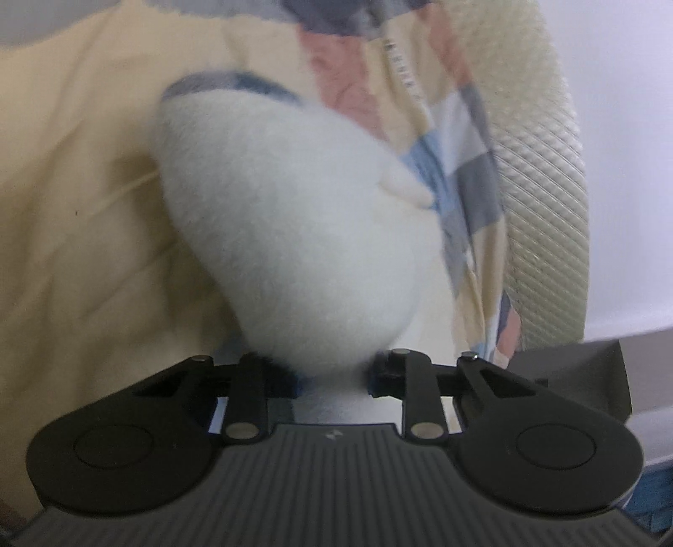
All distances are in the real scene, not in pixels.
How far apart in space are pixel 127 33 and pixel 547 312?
1611 mm

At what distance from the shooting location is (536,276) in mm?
1160

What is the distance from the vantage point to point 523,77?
2.626 ft

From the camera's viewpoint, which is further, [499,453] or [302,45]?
[302,45]

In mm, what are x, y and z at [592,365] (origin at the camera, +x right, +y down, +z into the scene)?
(1447, 568, 1268)

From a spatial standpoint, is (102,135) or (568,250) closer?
(102,135)

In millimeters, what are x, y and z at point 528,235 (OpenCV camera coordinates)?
(768, -115, 1094)

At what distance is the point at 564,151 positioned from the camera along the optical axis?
2.881ft

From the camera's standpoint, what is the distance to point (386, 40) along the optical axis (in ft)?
1.66

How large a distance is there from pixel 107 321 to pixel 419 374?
143mm

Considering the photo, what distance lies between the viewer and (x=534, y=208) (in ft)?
3.39

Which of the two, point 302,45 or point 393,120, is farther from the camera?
point 393,120

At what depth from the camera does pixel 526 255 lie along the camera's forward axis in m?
1.14

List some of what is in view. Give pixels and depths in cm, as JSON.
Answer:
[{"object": "patchwork bedspread", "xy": [76, 202], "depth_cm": 11.3}]

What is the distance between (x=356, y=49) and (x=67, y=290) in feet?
1.67

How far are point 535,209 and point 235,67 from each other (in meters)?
1.18

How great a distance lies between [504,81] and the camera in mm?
837

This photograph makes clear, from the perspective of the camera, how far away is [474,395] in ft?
0.24
